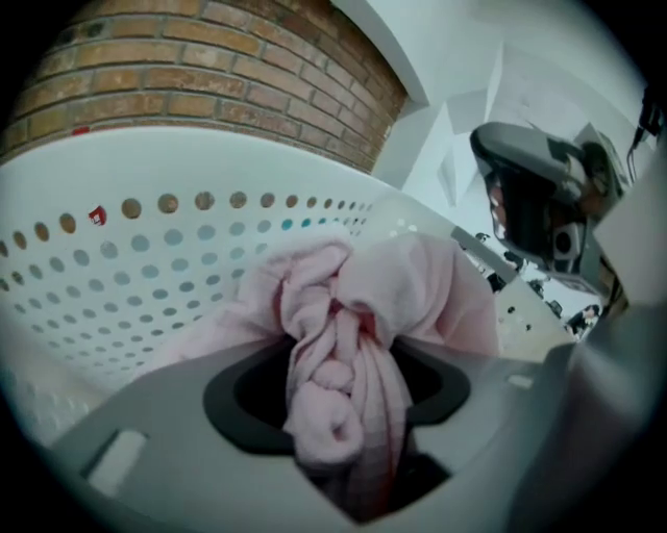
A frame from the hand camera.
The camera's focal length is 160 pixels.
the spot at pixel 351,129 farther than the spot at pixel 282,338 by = 412 mm
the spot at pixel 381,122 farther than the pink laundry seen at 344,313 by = 465 mm
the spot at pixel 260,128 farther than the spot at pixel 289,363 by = 232 mm
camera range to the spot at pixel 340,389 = 79 mm
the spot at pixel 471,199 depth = 3709 mm
